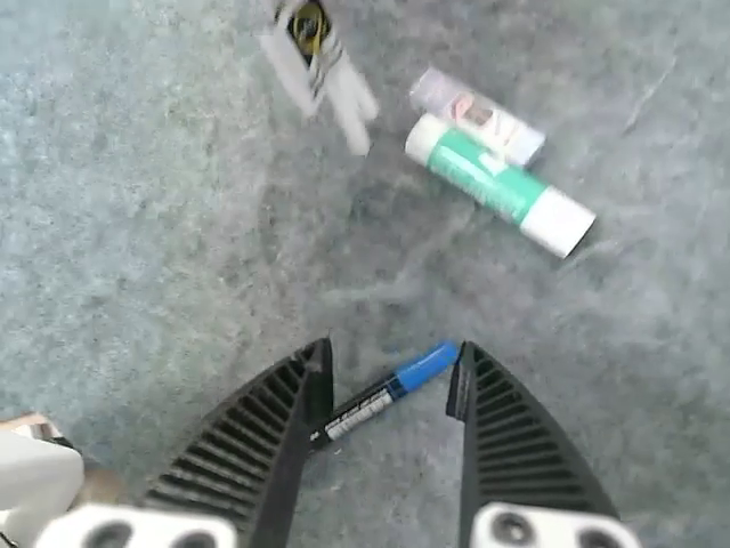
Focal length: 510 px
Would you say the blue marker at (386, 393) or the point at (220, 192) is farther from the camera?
the point at (220, 192)
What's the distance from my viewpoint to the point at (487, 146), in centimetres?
21.3 centimetres
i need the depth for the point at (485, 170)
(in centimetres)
20.8 centimetres
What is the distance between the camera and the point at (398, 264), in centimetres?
22.1 centimetres
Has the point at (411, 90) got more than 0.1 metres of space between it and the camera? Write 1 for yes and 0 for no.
1
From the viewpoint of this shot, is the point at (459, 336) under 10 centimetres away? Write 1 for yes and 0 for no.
0
